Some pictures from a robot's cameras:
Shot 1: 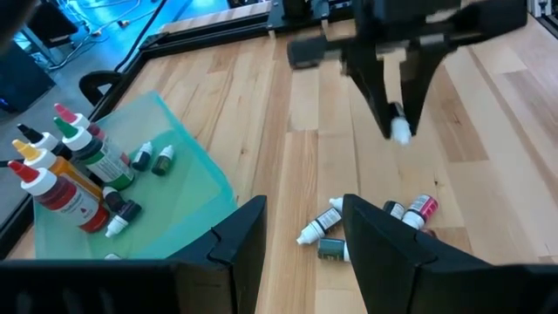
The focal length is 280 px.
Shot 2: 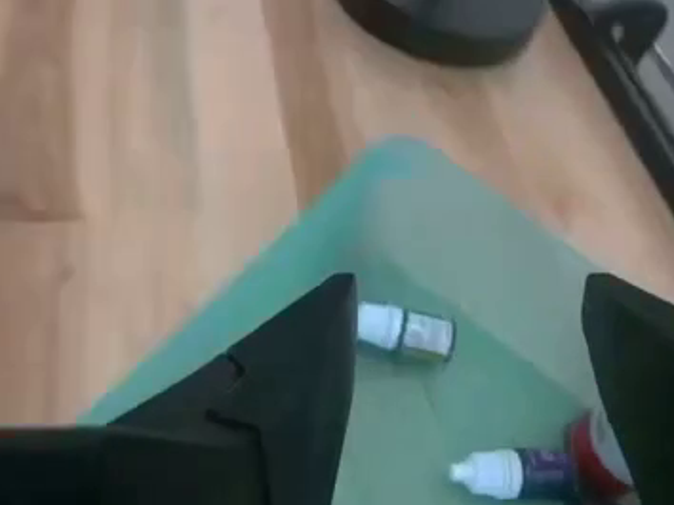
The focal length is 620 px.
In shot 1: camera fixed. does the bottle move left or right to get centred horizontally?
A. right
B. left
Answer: A.
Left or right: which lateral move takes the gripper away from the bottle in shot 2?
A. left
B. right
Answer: A.
